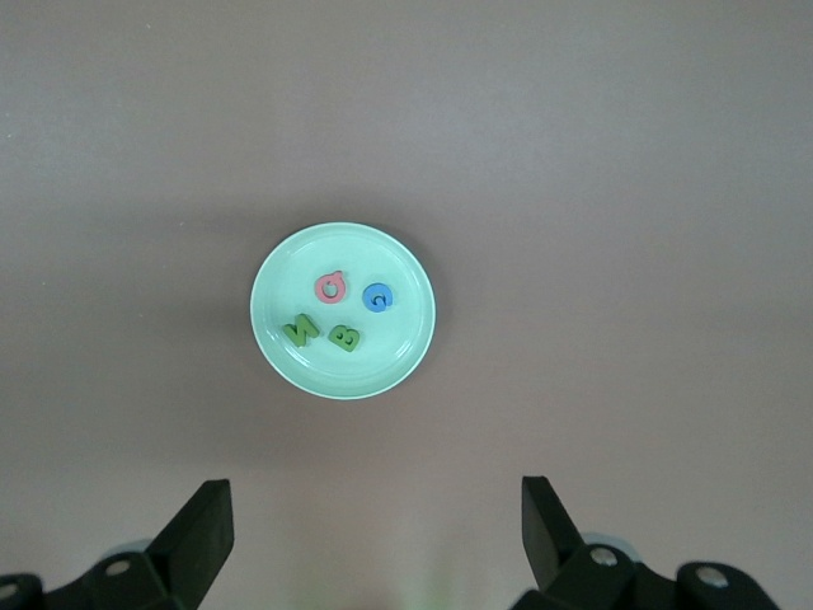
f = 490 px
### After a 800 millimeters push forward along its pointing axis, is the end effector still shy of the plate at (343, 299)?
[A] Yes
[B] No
B

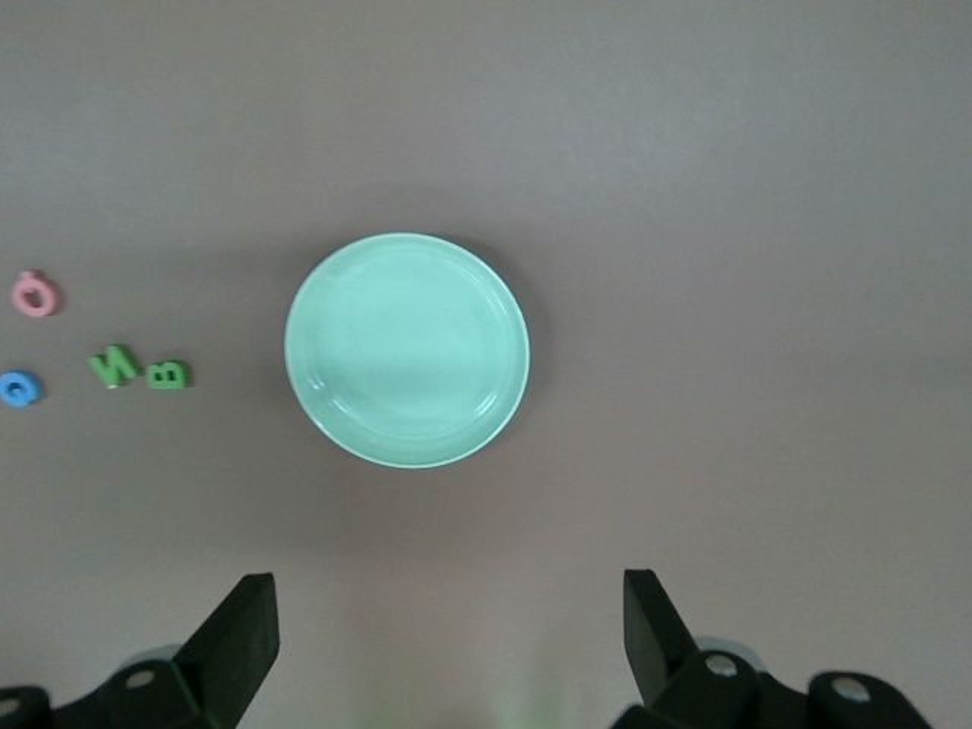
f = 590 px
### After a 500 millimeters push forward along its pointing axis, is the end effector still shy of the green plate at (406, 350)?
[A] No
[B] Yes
A

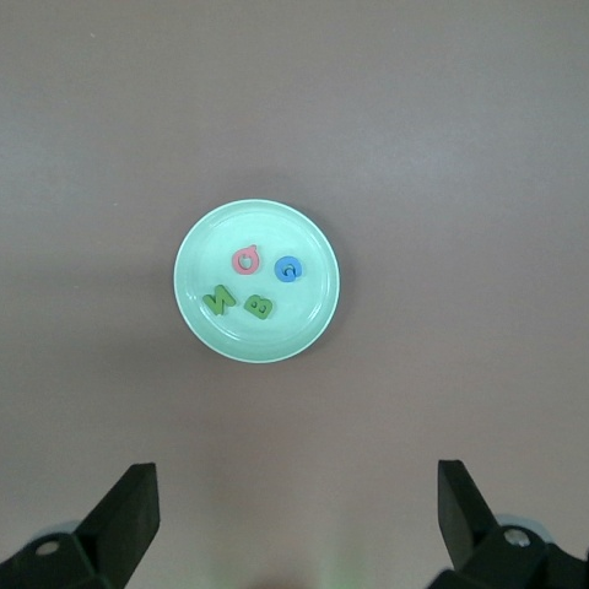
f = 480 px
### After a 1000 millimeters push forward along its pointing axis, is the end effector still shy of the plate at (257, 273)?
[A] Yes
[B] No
B

